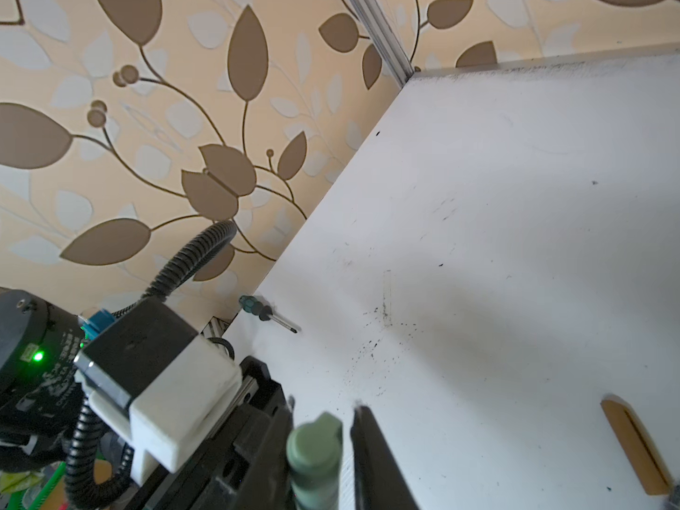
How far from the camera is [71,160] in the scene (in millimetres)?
518

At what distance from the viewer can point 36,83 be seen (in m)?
0.463

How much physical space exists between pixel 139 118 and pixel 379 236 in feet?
1.571

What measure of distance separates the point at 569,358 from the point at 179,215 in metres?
0.663

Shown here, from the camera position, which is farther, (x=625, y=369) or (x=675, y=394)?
(x=625, y=369)

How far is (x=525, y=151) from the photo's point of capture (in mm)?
442

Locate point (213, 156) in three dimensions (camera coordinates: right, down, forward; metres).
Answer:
(-0.264, -0.192, 0.633)

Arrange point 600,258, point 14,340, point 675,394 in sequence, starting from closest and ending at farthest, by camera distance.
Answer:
point 14,340
point 675,394
point 600,258

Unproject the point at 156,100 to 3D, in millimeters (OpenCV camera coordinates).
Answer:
(-337, -266, 550)

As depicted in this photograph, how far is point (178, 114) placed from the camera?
0.575m

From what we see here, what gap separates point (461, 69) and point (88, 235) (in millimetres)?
792

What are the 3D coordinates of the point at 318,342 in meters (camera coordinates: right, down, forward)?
(-0.034, 0.132, 0.510)

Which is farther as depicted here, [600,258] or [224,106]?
[224,106]

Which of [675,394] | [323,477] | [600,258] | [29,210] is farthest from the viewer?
[29,210]

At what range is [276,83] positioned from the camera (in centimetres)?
64.8

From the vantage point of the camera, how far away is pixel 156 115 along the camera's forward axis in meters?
0.558

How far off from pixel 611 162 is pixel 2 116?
843 millimetres

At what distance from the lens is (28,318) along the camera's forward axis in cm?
14.2

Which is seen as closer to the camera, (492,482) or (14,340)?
(14,340)

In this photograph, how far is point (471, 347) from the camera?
0.362m

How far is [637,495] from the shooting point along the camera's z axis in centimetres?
24.4

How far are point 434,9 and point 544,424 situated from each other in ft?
2.112

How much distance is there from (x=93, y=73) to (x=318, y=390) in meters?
0.604
